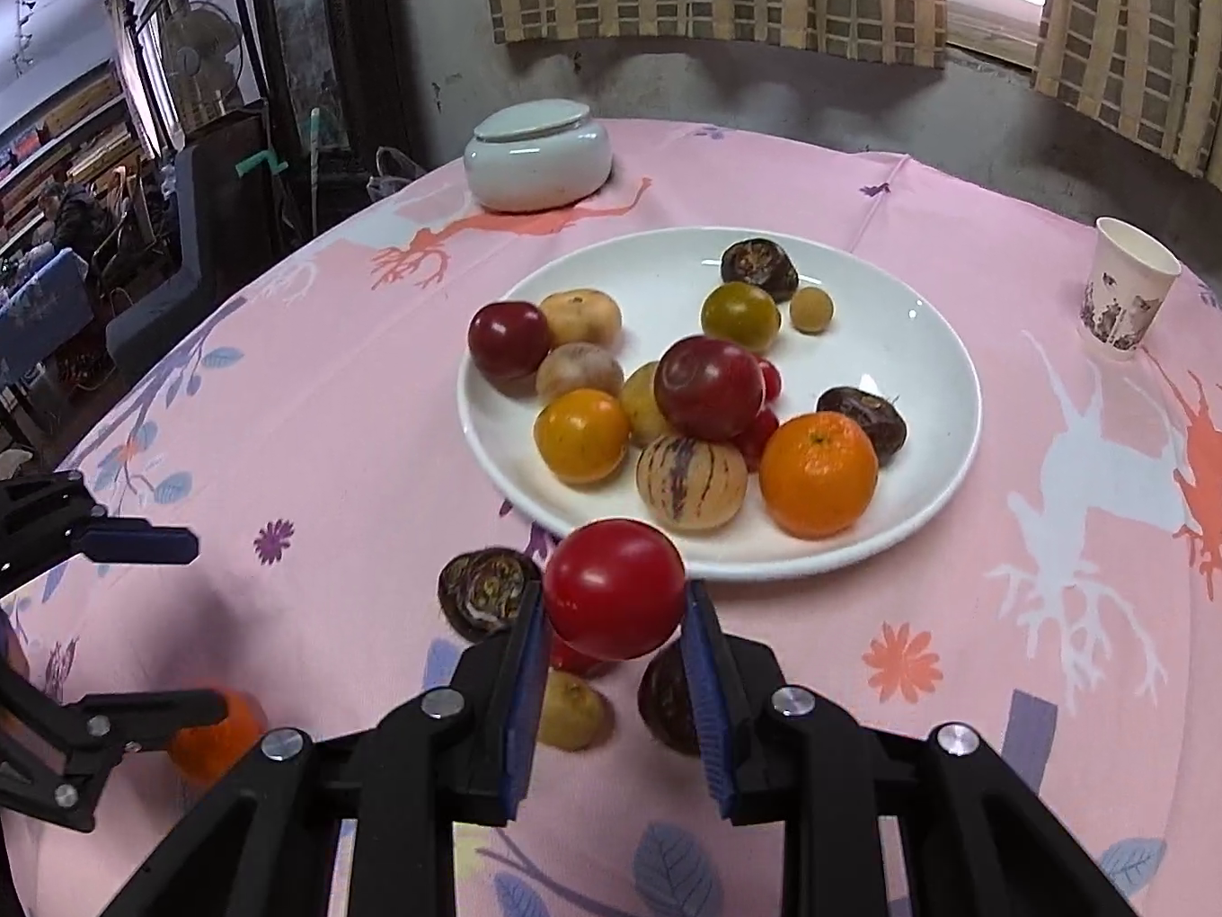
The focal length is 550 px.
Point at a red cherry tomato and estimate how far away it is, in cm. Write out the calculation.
Location: (615, 583)
Endpoints: (544, 589), (685, 589)
Apparent size = 685 − 544 = 141 px
Physical size ≈ 2.9 cm
Distance from the camera = focal length × physical size / apparent size = 550 × 2.9 / 141 = 11.3 cm
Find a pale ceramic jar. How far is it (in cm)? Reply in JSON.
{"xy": [544, 153], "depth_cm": 41.9}
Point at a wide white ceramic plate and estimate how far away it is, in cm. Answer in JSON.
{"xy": [889, 343], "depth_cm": 28.5}
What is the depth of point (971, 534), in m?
0.209
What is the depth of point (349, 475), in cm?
27.0
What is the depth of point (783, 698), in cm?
7.9
